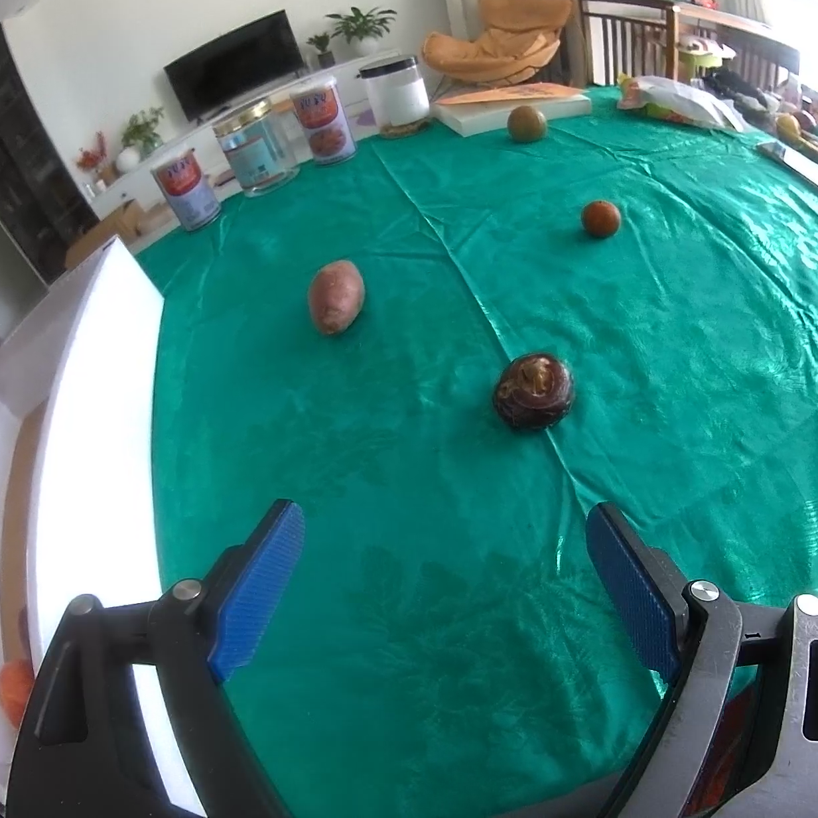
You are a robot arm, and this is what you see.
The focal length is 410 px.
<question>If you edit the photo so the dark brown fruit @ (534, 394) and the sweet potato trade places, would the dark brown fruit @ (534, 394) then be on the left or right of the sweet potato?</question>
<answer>left</answer>
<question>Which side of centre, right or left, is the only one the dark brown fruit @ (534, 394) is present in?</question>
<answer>right</answer>
